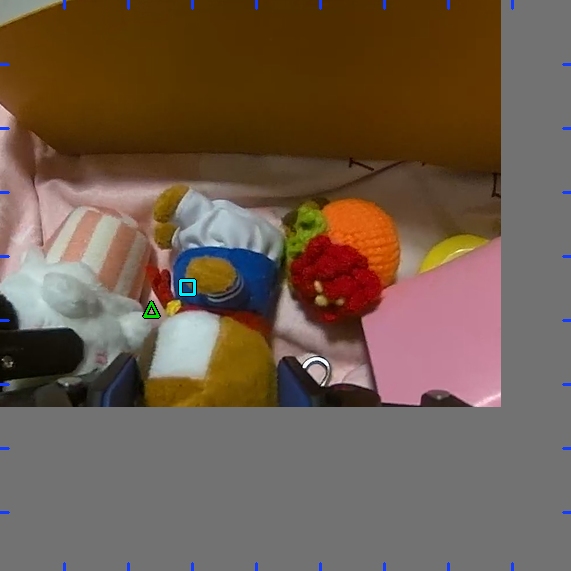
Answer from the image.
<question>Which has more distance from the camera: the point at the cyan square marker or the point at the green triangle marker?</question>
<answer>point at the green triangle marker</answer>
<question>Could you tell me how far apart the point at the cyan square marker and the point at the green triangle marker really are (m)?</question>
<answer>0.059</answer>
